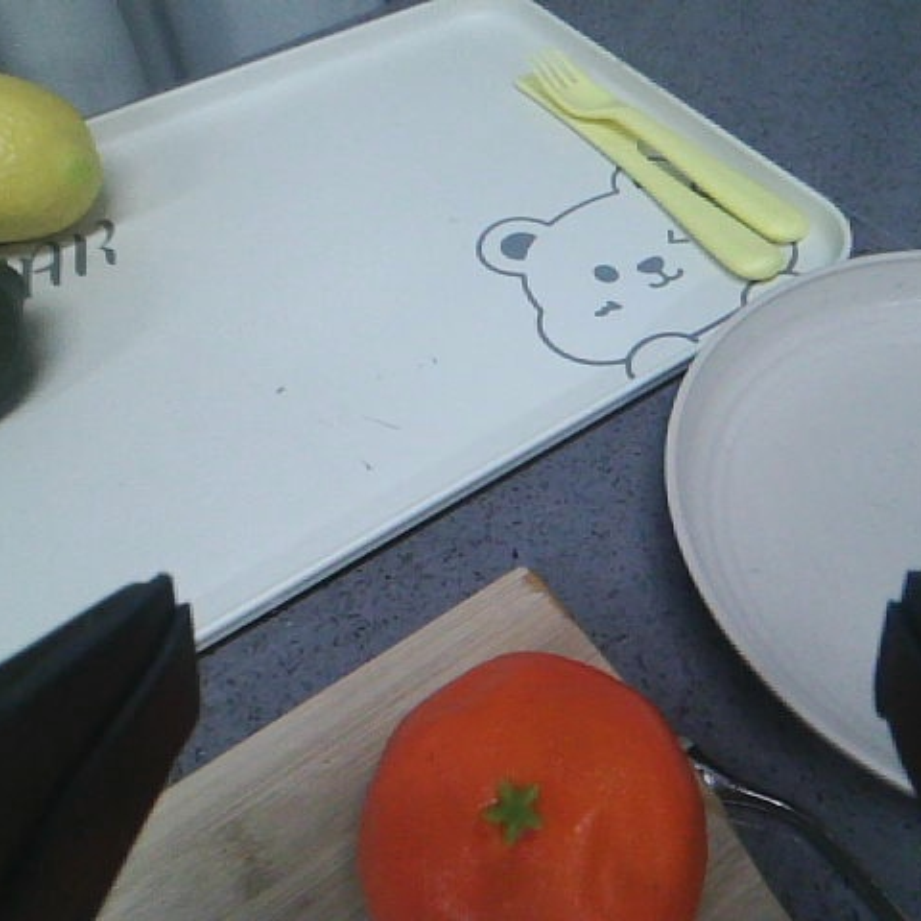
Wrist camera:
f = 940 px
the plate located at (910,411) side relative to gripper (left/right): right
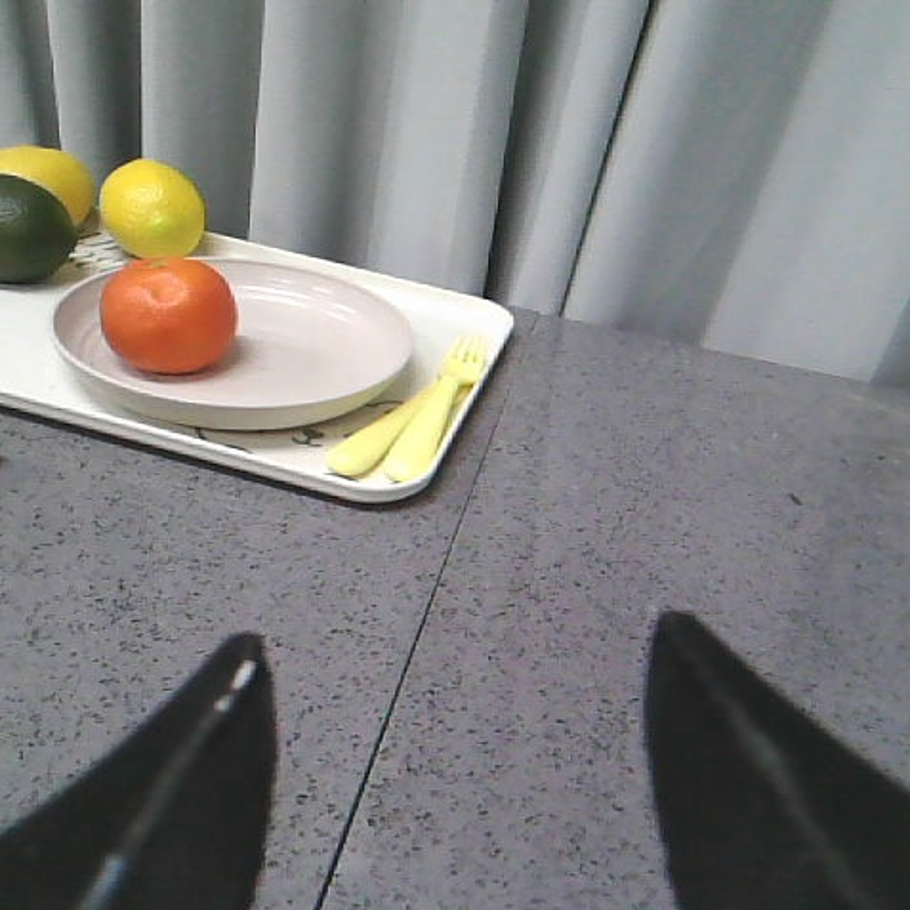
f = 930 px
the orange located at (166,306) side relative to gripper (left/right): left
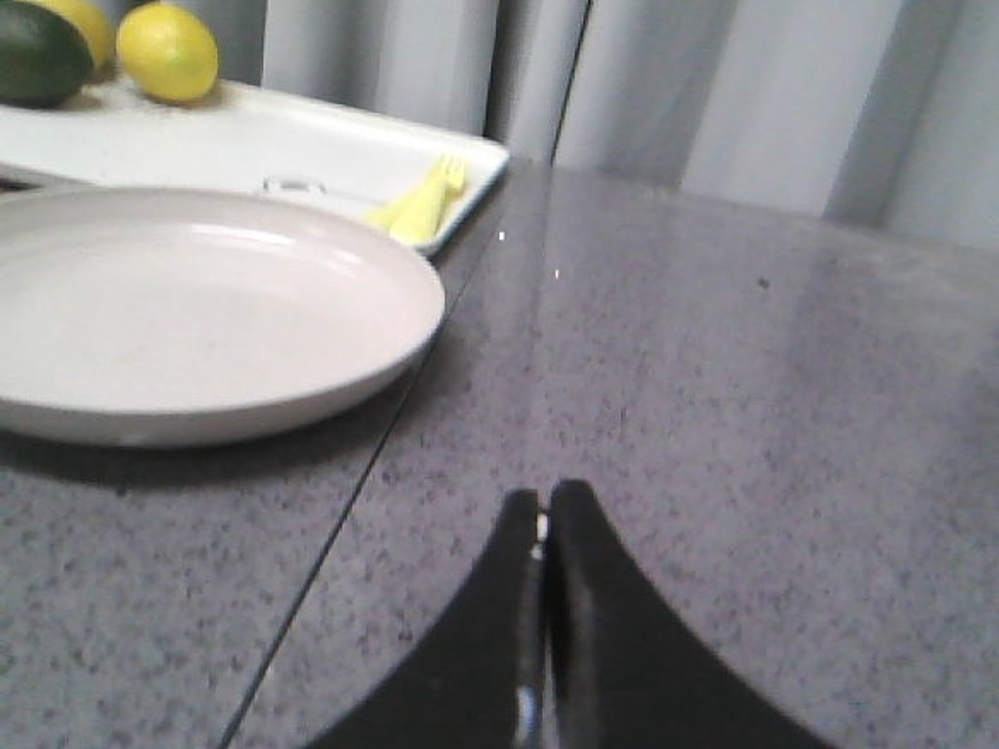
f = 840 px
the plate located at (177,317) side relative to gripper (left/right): left
